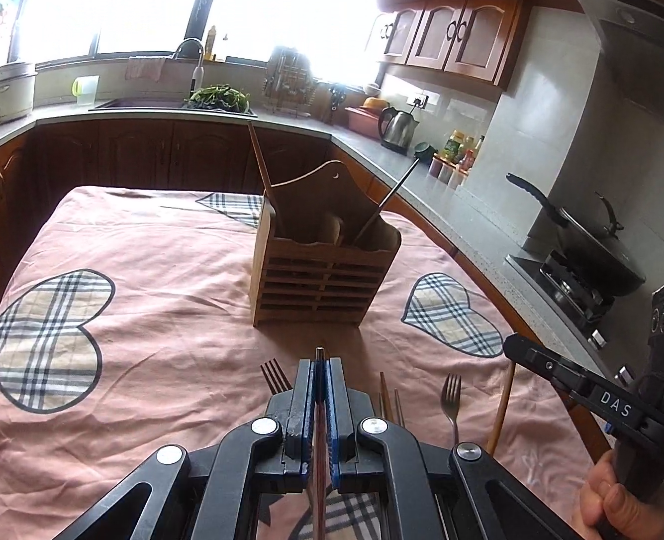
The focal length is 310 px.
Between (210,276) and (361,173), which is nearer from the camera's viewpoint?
(210,276)

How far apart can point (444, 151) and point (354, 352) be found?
1331 millimetres

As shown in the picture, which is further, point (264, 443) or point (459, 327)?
point (459, 327)

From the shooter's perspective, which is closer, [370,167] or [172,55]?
[370,167]

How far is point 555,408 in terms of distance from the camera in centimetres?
35.7

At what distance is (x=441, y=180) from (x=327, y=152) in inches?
21.28

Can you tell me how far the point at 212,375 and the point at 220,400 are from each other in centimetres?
2.9

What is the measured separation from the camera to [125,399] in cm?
20.9

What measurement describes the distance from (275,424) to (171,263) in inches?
14.54

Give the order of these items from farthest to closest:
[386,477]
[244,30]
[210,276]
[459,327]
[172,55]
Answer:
1. [244,30]
2. [172,55]
3. [459,327]
4. [210,276]
5. [386,477]

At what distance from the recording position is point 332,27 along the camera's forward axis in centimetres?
161.0

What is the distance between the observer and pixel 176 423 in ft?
0.70

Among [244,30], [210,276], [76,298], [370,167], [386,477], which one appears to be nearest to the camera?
[386,477]

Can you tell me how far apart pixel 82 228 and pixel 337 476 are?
0.52 metres

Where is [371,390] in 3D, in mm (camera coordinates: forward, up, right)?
(315, -131, 44)

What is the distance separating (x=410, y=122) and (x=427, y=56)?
388 mm

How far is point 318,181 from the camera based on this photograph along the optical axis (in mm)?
331

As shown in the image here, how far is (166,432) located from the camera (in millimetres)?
202

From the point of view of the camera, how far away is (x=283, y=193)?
1.064 ft

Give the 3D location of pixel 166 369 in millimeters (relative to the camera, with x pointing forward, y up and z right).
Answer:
(253, -94, -158)

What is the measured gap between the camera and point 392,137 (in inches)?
58.71

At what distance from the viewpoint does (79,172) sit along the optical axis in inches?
38.80

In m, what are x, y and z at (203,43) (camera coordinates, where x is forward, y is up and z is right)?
(1.298, 1.323, -0.708)
